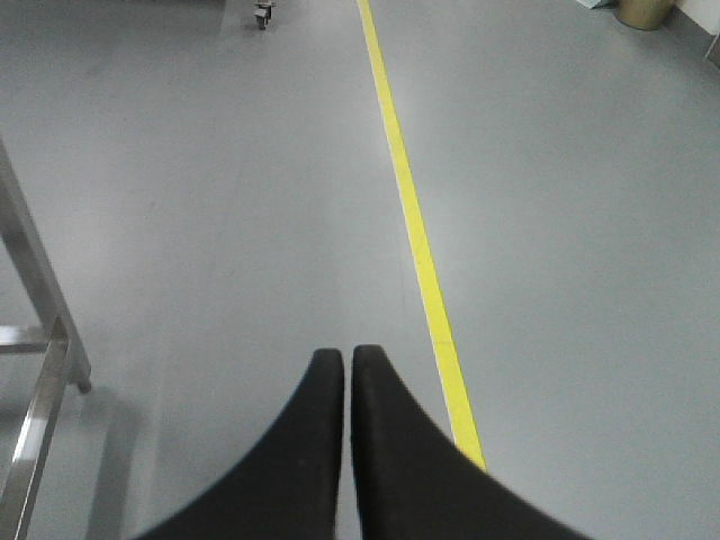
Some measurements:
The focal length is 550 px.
### Estimate how far from the lens pixel (570, 255) is. Measure in m.
1.63 metres

### Which is more close to camera, pixel (235, 223) or pixel (219, 352)?
Pixel (219, 352)

### What distance is there between pixel (235, 223) and pixel (389, 97) (m)?
0.92 metres

### Tell me how far into the scene pixel (389, 97) sits, measured from the camera. Measure in m.
2.16 metres

### Find the real distance, not the image one, between pixel (570, 255) and pixel (219, 352). Measure in m.
1.04 metres

### Please compute the straight-line distance between pixel (99, 260) and pixel (217, 308). Measure in m.
0.34 metres

